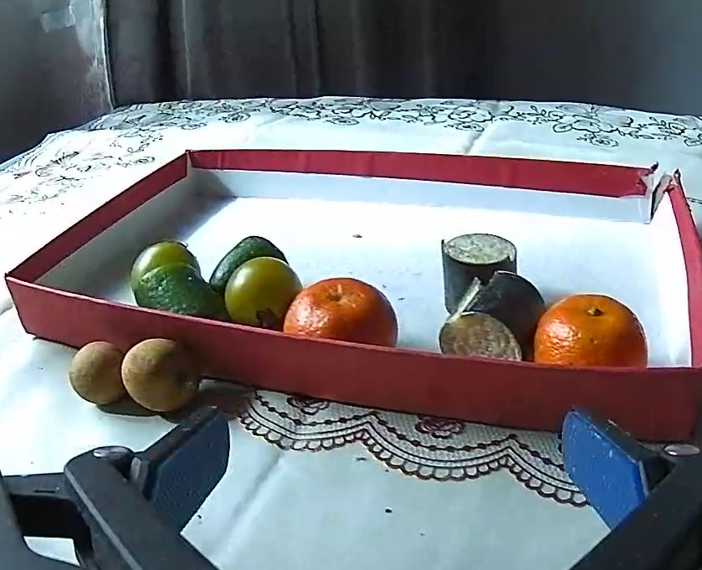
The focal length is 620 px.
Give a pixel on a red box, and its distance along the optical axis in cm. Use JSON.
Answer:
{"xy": [370, 371], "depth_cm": 21.7}

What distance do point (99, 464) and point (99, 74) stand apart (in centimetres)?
79.6

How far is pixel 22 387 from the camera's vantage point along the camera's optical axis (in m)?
0.257

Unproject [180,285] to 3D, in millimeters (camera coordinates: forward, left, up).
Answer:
(255, 71, -1)

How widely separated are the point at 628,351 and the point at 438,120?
0.402 m

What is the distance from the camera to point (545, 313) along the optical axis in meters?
0.224

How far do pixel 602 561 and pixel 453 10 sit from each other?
131.6cm

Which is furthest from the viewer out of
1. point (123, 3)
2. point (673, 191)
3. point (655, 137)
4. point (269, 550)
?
point (123, 3)

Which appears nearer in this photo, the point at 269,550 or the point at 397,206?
the point at 269,550

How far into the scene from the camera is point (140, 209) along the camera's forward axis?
375mm

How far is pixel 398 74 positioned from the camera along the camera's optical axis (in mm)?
1179

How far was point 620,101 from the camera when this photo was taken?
110.6 centimetres

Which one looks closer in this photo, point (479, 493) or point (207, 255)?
point (479, 493)

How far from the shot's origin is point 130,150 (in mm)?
568

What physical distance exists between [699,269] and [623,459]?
0.580 ft

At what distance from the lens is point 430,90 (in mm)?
1235

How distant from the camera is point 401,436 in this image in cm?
21.8

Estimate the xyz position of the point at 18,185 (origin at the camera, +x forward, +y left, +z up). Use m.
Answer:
(0.514, 0.307, 0.089)
